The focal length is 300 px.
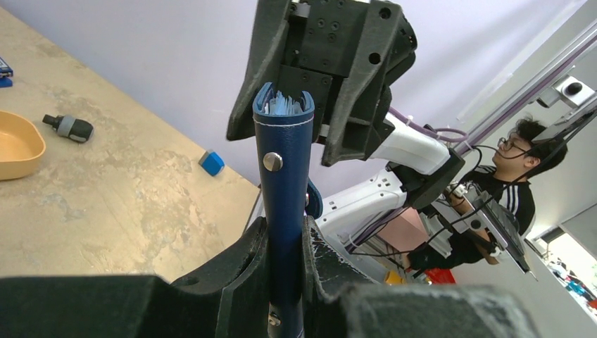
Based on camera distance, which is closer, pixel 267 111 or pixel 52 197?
pixel 267 111

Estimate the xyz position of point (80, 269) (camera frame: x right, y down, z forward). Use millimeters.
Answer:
(-291, 127, 392)

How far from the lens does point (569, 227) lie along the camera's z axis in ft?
8.075

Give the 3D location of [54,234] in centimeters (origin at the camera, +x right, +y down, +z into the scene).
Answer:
(-33.3, 8.4, 40.0)

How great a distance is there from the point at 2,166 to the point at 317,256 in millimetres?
488

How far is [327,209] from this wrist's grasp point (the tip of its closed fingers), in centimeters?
37.3

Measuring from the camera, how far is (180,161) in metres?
0.671

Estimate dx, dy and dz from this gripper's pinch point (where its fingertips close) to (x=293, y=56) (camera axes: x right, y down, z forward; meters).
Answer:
(0.001, -0.108, 0.070)

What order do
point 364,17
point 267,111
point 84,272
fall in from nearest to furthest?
point 267,111
point 364,17
point 84,272

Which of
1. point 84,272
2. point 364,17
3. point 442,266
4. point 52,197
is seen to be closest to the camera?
point 364,17

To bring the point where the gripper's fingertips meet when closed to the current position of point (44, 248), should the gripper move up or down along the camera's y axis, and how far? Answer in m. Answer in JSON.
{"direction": "down", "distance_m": 0.072}

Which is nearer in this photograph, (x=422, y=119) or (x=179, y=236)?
(x=179, y=236)

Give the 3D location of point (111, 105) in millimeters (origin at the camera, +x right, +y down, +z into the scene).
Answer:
(-415, -145, 650)

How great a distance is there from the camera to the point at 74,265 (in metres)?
0.391

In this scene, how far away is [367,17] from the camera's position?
190mm

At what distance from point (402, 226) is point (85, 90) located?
3.127 feet

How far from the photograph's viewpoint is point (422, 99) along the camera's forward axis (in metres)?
0.745

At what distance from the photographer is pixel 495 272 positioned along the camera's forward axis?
249.7cm

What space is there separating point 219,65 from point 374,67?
590 mm

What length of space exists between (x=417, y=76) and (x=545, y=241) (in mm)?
2665

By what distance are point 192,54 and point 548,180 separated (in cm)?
276.9

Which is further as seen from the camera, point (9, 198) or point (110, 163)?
point (110, 163)

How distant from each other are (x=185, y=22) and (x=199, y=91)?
149mm

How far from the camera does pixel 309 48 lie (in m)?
0.210

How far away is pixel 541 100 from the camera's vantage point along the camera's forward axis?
64.2cm

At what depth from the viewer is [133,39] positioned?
2.226ft

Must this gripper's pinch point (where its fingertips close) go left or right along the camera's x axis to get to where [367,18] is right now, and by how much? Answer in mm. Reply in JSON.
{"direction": "right", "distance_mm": 48}
